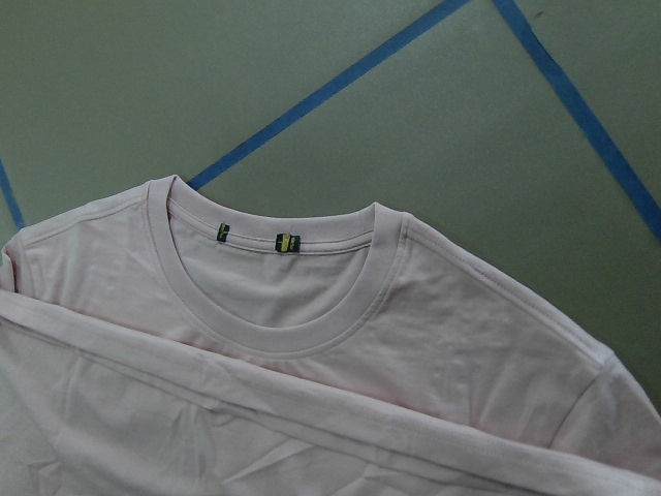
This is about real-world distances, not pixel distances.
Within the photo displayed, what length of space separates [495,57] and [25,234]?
37.8 centimetres

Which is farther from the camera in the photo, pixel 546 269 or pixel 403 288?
pixel 403 288

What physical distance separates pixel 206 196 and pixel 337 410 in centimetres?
17.0

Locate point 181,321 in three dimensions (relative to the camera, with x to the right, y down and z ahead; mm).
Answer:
(-106, 53, 335)

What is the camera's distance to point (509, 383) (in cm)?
26.7

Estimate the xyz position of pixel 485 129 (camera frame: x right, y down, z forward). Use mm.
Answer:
(91, -69, 283)

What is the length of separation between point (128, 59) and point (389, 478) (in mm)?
353

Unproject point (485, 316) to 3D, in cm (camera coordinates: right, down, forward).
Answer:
(8.8, 4.0, 27.3)

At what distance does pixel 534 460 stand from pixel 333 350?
12.7 centimetres

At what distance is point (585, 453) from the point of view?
0.25 meters

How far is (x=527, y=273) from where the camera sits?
269 mm

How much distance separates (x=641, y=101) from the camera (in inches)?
10.15

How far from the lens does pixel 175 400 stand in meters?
0.33

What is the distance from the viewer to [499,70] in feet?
0.93

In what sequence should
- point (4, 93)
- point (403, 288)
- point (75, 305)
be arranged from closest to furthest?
point (403, 288) → point (75, 305) → point (4, 93)

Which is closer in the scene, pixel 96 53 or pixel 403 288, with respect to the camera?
pixel 403 288

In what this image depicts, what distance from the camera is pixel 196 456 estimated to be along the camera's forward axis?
320 millimetres

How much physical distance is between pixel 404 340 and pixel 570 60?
0.615 ft

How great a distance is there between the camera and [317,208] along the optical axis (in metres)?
0.31

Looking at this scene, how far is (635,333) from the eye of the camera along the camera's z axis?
25.0cm

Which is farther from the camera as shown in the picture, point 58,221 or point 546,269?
point 58,221

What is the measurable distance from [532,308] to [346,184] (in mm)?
133

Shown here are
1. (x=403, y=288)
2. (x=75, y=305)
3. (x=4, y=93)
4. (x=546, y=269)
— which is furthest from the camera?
(x=4, y=93)
